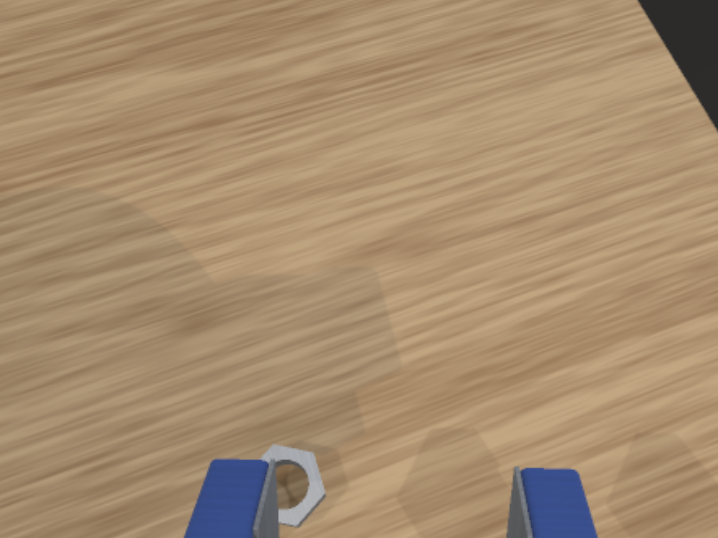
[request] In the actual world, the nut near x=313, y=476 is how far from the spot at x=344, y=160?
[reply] Best guess: 10.3 centimeters.
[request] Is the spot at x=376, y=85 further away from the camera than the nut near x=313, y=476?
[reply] yes
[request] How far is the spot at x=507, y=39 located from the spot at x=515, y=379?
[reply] ~12.5 centimeters
